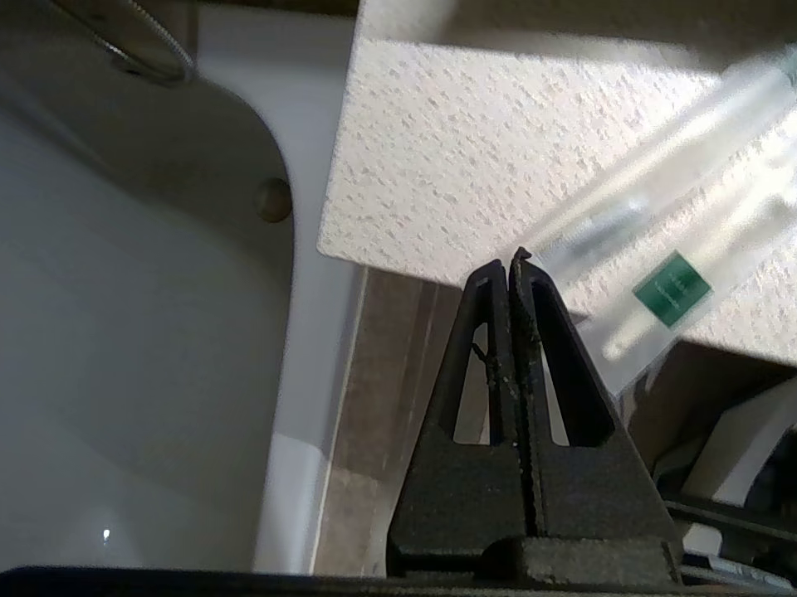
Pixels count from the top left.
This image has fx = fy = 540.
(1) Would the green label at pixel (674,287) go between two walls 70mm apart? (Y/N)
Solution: Y
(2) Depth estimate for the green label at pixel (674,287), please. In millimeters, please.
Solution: ~256mm
